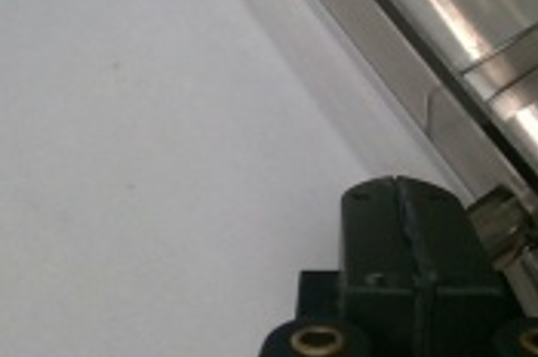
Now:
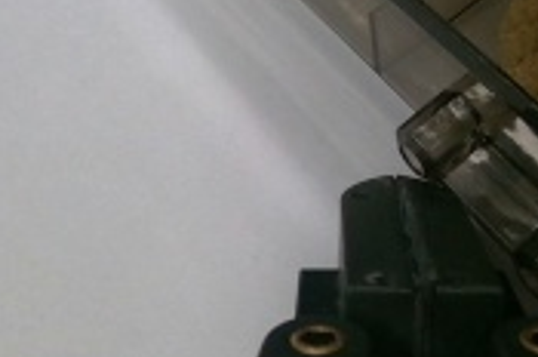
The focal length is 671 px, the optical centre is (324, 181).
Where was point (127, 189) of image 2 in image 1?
[330, 106]
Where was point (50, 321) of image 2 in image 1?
[255, 224]
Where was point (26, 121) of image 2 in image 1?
[224, 28]
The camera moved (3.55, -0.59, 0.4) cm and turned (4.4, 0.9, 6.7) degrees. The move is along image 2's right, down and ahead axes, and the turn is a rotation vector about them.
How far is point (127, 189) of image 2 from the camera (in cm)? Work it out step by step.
In image 1: (330, 106)
Lens distortion: small
Without the rotation = (330, 106) rotated by (-4.4, -0.9, -6.7) degrees = (314, 158)
Parallax in x = 314 − 127 = 187 px
Pixels from centre = 314 − 324 = -10 px
Depth = (focal length × move right − pixels from centre × move ahead) ÷ parallax = (671 × 3.55 − (-10) × 0.4) ÷ 187 = (2382.05 − (-4)) ÷ 187 = 2386.05 ÷ 187 = 12.8 cm
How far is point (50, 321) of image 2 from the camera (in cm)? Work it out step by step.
In image 1: (255, 224)
Lens distortion: small
Without the rotation = (255, 224) rotated by (-4.4, -0.9, -6.7) degrees = (252, 285)
Parallax in x = 252 − 50 = 202 px
Pixels from centre = 252 − 324 = -72 px
Depth = (focal length × move right − pixels from centre × move ahead) ÷ parallax = (671 × 3.55 − (-72) × 0.4) ÷ 202 = (2382.05 − (-28.8)) ÷ 202 = 2410.85 ÷ 202 = 11.9 cm
